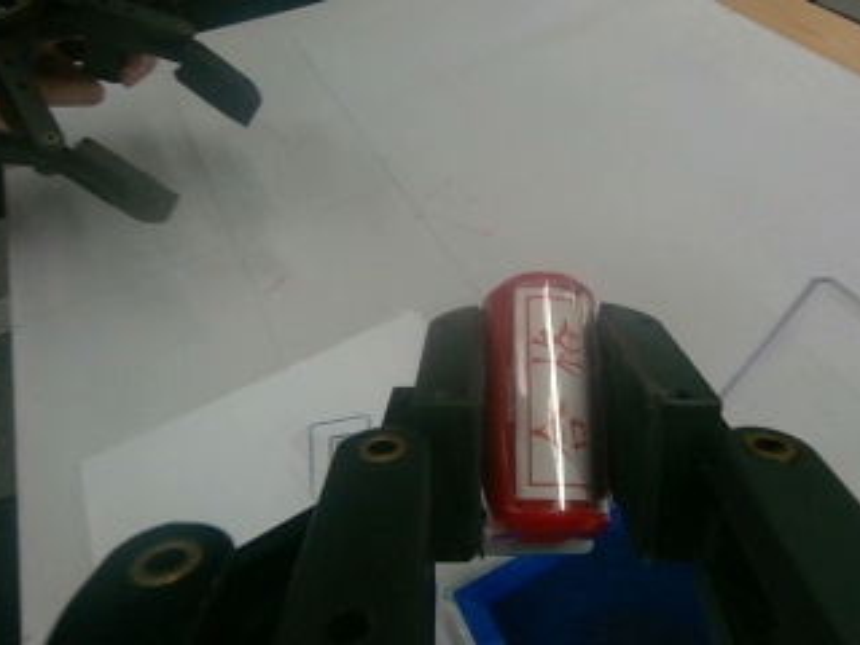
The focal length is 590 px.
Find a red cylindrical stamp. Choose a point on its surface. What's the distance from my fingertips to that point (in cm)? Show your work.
Where the fingertips would meet: pixel (534, 355), depth: about 11.2 cm
Red cylindrical stamp: pixel (546, 487), depth: about 8.3 cm
Forward = object depth - fingertip depth = 8.3 - 11.2 = -2.9 cm
Right of the fingertips: about -0.1 cm
Down from the fingertips: about 1.7 cm
Straight-line distance = sqrt(forward^2 + right^2 + down^2) = sqrt((-2.9)^2 + (-0.1)^2 + 1.7^2) = 3.4 cm
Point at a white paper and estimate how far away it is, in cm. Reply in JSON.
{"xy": [221, 468], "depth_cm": 22.0}
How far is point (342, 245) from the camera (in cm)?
29.5
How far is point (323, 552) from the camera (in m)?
0.053
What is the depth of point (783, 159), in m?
0.324
